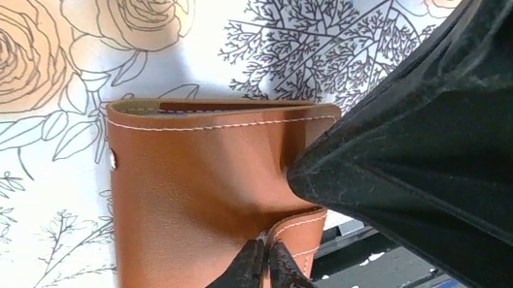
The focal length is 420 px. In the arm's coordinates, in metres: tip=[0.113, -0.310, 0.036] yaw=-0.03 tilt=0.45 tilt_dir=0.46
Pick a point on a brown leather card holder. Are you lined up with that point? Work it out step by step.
Brown leather card holder: at (204, 152)
Where the gripper would land: (257, 236)
Offset right in the image ≈ -0.016 m
Offset up in the image ≈ 0.039 m
Image right, in the arm's axes = (cos(yaw), sin(yaw)) = (cos(-0.03), sin(-0.03)) = (1.000, -0.030)
Image up, in the arm's axes = (-sin(yaw), cos(yaw)) = (0.030, 1.000)
Move = offset right * image right + offset up * image up = -0.016 * (1.000, -0.030) + 0.039 * (0.030, 1.000) = (-0.015, 0.039) m
Target = tip + move = (0.113, -0.310) + (-0.015, 0.039) = (0.098, -0.271) m
Length of the move = sqrt((-0.015)^2 + 0.039^2) = 0.042 m
Lined up (within 0.02 m)? 0.042 >= 0.02, so no
